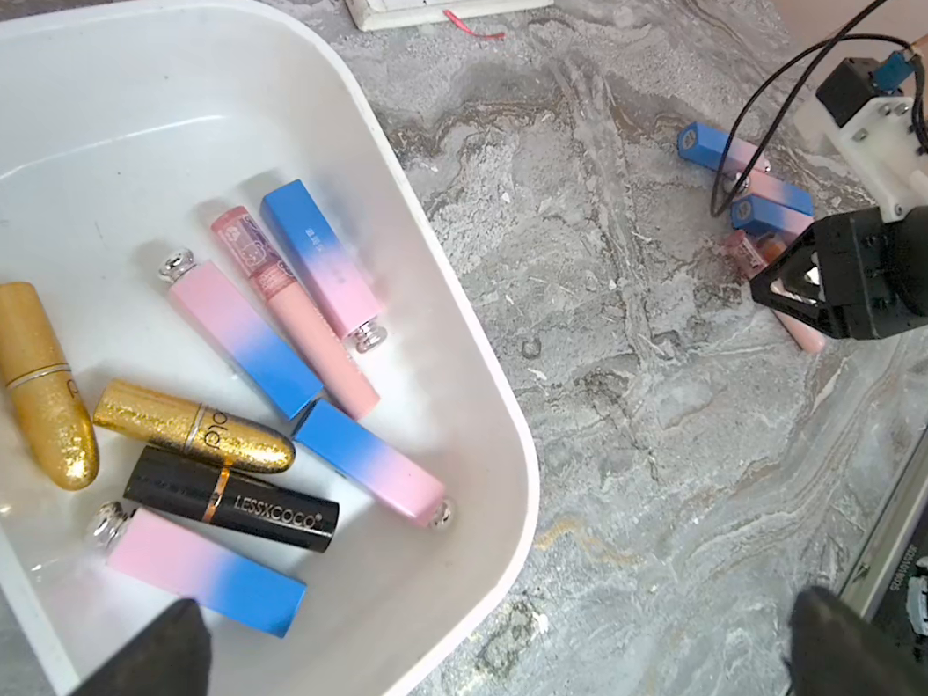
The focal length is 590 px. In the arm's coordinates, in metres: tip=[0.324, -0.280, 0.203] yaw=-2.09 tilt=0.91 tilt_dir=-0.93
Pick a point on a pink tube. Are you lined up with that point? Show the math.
Pink tube: pixel (237, 230)
Where the gripper would land if lowered straight down: (305, 551)
Error right in the image ≈ -0.043 m
Error up in the image ≈ 0.122 m
Image right, in the arm's axes = (cos(yaw), sin(yaw)) = (cos(-2.09), sin(-2.09)) = (-0.496, -0.868)
Image up, in the arm's axes = (-sin(yaw), cos(yaw)) = (0.868, -0.496)
Move = error right * image right + error up * image up = -0.043 * (-0.496, -0.868) + 0.122 * (0.868, -0.496) = (0.127, -0.023) m
New position = tip + move = (0.324, -0.280) + (0.127, -0.023) = (0.451, -0.303) m
Length of the move = sqrt(0.127^2 + (-0.023)^2) = 0.129 m
Lined up (within 0.02 m)? 0.129 >= 0.02, so no
